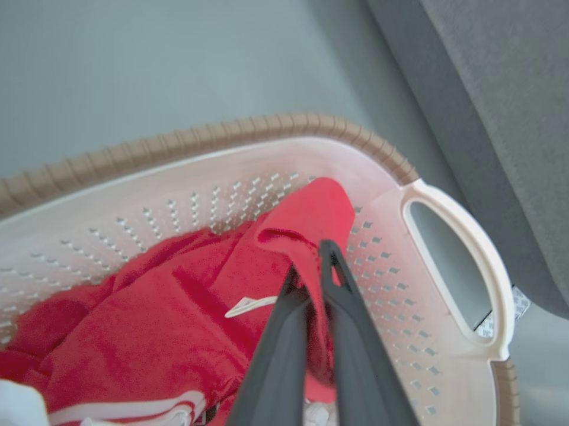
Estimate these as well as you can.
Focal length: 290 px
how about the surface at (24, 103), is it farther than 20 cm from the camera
Yes.

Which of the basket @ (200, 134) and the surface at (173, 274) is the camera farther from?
The surface at (173, 274).

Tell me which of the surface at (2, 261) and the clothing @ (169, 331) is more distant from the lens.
The clothing @ (169, 331).

